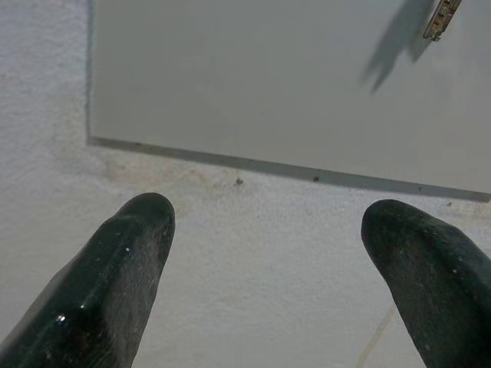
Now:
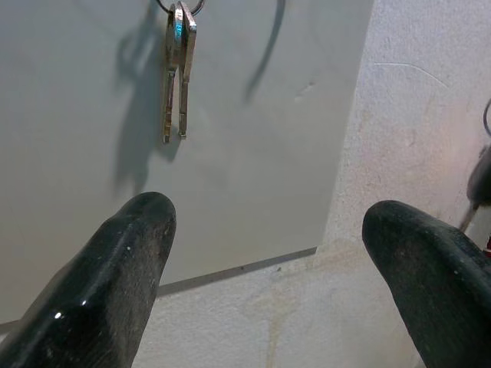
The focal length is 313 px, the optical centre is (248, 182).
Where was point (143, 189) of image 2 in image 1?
[384, 80]
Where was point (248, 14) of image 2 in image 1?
out of view
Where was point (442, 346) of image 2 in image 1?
on the gripper
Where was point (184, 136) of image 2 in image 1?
[438, 38]
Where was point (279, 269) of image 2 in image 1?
[449, 204]
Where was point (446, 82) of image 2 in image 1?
out of view
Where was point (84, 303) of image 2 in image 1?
on the gripper
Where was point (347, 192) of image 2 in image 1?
out of view
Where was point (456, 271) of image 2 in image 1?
on the gripper
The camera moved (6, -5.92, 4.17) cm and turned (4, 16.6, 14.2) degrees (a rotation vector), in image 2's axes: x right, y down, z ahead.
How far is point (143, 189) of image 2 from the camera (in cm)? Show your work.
In image 1: (384, 80)
Lens distortion: small
Without the rotation = (384, 80) rotated by (-4, -16.6, -14.2) degrees = (262, 93)
Parallax in x = 262 - 143 = 119 px
Pixels from centre = 262 - 248 = 14 px
Depth = (focal length · move right - pixels from centre · move ahead) / parallax = (313 · 6 - 14 · 4.17) / 119 = (1878 - 58.38) / 119 = 1819.62 / 119 = 15.3 cm
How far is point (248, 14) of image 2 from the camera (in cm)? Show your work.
In image 1: out of view, so can't triangulate
Depth ≈ 14.9 cm
